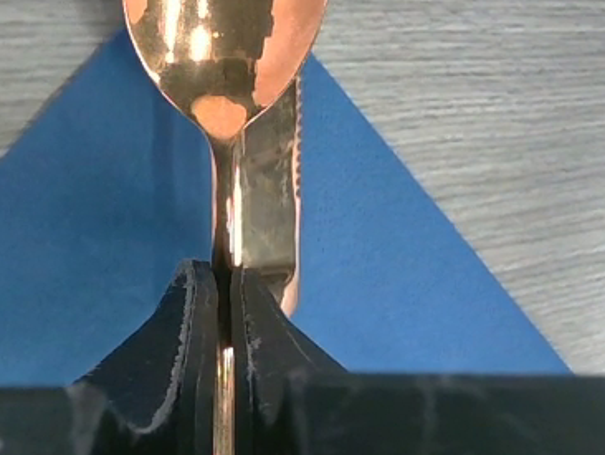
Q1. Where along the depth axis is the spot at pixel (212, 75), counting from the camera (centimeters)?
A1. 12.6 centimeters

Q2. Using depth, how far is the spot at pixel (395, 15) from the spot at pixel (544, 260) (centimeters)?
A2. 10.5 centimeters

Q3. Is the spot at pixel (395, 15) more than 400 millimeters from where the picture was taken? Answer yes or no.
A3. no

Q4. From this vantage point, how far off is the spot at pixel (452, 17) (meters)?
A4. 0.178 meters

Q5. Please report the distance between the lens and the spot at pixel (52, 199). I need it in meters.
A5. 0.139 meters

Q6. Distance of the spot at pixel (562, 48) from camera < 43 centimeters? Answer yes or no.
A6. yes

